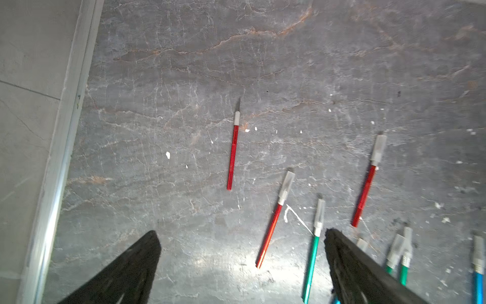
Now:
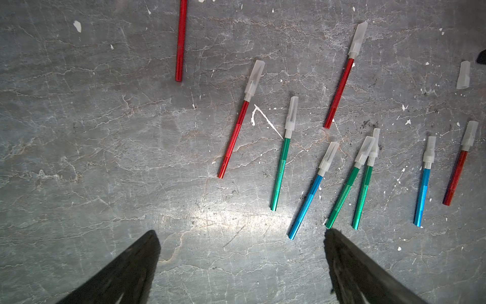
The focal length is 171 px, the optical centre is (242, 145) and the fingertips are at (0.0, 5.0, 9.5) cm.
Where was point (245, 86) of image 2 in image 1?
[279, 191]
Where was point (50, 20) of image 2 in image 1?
[153, 153]
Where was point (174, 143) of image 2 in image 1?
[223, 235]
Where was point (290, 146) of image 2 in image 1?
[320, 242]
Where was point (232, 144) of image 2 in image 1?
[268, 239]
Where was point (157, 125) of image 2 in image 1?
[211, 221]
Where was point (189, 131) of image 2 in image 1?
[235, 226]
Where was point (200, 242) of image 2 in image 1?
out of view
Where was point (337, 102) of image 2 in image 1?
[363, 203]
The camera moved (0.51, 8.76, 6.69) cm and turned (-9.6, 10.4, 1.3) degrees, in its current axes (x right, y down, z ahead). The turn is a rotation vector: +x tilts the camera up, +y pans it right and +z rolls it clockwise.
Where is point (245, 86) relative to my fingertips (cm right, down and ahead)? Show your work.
Match in image 1: (279, 191)
Lens distortion: small, but non-square pixels can throw off triangulation
Depth by eye ≈ 21.3 cm
Right of the camera ≈ 0.4 cm
Down from the camera ≈ -6.9 cm
Offset = (right, down, depth) - fingertips = (0.4, -6.9, 21.3) - (0.0, 5.0, 9.5) = (0.4, -11.9, 11.8) cm
Would the fingertips close on that exact spot? no
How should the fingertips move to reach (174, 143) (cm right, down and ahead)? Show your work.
Match in image 1: (223, 235)
Lens distortion: small, but non-square pixels can throw off triangulation
Depth by eye ≈ 20.2 cm
Right of the camera = (x - centre x) · depth / focal length = (174 - 242) · 20.2 / 171 = -8.0 cm
Down from the camera = (y - centre y) · depth / focal length = (143 - 145) · 20.2 / 171 = -0.2 cm
Offset = (right, down, depth) - fingertips = (-8.0, -0.2, 20.2) - (0.0, 5.0, 9.5) = (-8.0, -5.2, 10.7) cm
Would the fingertips close on that exact spot? no
